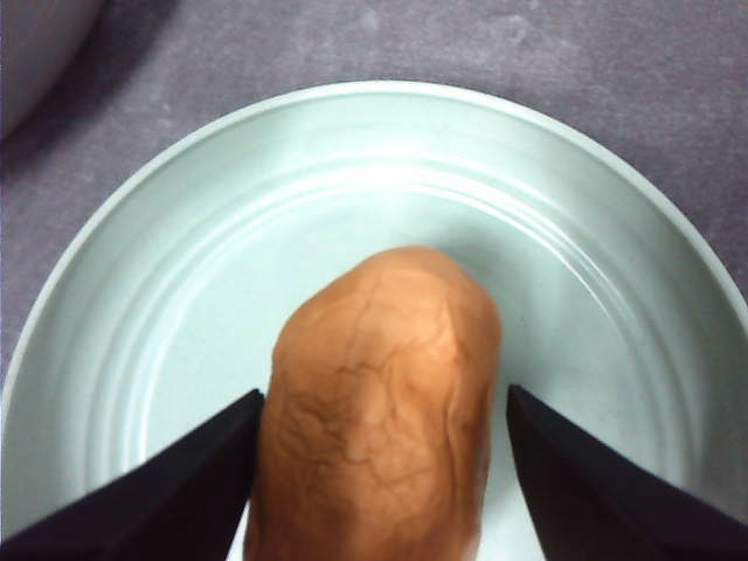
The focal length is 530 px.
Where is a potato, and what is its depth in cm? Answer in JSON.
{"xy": [372, 455], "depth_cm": 9.8}
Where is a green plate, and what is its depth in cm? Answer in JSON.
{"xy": [161, 309], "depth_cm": 16.6}
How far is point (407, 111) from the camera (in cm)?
15.0
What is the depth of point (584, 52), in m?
0.167
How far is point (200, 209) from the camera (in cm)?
16.4
